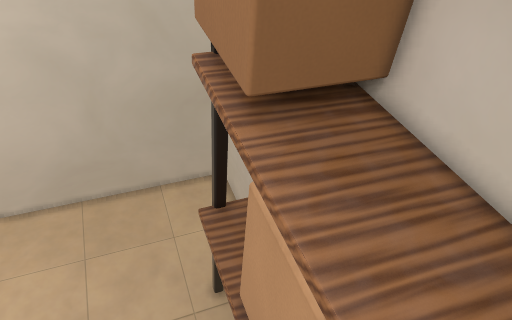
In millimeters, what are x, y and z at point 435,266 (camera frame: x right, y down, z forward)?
(188, 111, 389)

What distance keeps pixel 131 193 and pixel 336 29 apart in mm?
1354

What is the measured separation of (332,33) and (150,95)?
1.01 m

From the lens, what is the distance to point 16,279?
130.1 cm

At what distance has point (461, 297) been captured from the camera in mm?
364

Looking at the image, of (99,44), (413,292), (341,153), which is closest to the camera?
(413,292)

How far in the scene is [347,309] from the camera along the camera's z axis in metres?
0.35

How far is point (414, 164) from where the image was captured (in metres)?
0.51

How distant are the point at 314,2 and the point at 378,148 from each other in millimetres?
218

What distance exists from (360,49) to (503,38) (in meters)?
0.18

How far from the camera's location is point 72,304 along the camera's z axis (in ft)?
4.10

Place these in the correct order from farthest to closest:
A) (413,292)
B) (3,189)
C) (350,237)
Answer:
(3,189) > (350,237) > (413,292)

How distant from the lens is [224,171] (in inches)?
36.70

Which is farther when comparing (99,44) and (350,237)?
(99,44)

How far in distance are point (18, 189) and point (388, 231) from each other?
1.47 m

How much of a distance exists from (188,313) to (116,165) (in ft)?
2.17

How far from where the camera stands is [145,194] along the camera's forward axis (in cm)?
164.1

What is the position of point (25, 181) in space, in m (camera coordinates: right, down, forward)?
(-0.880, 0.082, 1.421)

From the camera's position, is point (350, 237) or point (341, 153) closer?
point (350, 237)

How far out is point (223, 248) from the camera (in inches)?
36.22

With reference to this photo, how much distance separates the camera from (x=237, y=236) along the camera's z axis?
95.0cm

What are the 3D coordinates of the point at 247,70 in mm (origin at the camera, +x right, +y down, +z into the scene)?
(-11, -119, 496)

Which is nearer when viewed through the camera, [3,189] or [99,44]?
[99,44]
